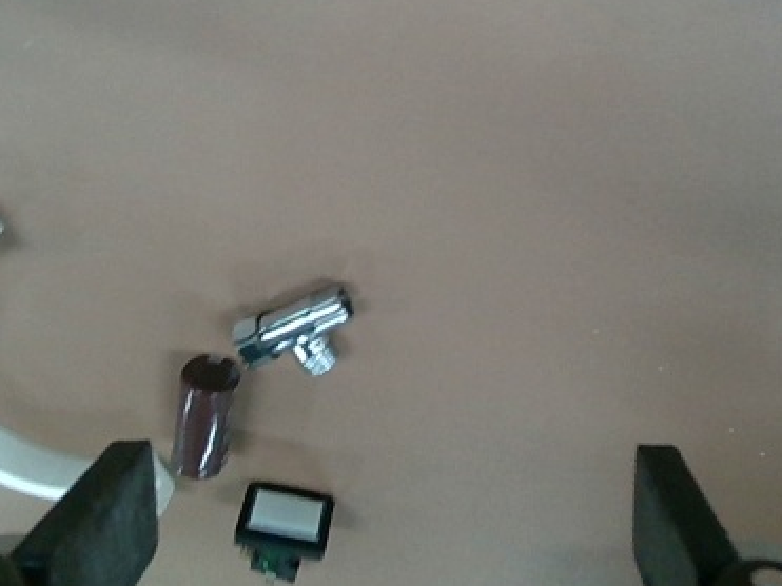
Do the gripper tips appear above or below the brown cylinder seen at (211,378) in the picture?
The gripper tips appear below the brown cylinder seen at (211,378) in the picture.
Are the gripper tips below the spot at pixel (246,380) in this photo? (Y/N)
Y.
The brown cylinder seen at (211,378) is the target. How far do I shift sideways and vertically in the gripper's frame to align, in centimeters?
It's 10.8cm left and 5.9cm down.
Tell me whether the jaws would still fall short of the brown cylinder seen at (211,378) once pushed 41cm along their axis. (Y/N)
N
